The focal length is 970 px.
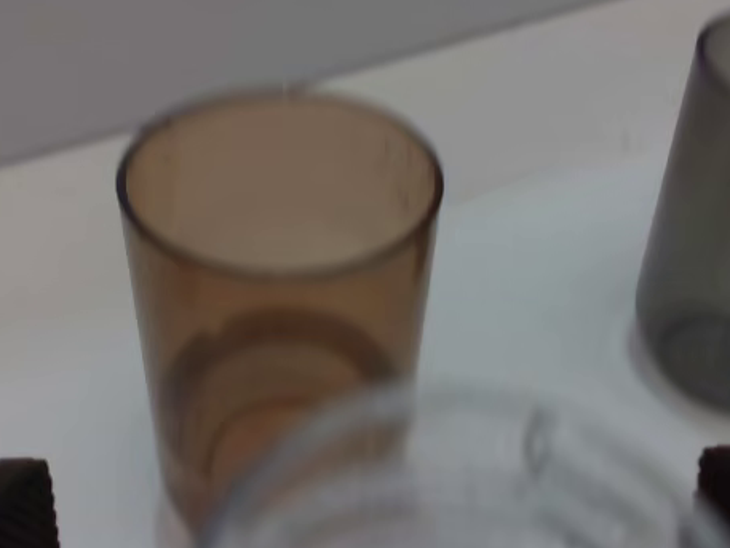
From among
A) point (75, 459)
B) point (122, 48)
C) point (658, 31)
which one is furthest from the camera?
point (658, 31)

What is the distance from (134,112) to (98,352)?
0.432 feet

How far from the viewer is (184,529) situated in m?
0.258

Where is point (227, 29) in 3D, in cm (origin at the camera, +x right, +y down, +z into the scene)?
(-5.7, -10.2, 39.9)

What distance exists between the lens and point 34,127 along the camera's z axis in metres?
0.373

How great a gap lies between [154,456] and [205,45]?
189mm

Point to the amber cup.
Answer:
(278,291)

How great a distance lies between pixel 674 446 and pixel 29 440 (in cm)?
18.5

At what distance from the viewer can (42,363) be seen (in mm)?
295

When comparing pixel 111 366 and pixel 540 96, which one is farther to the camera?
pixel 540 96

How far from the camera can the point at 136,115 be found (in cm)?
39.8

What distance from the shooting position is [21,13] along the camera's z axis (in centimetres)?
34.5

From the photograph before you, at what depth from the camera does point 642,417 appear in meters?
0.299

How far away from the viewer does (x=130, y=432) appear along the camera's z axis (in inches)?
11.10

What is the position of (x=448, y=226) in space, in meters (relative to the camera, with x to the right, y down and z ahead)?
(0.031, -0.018, 0.368)

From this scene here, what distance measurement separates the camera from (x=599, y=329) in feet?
1.078

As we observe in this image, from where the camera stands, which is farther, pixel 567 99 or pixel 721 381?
pixel 567 99

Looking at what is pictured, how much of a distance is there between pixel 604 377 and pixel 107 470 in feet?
0.504
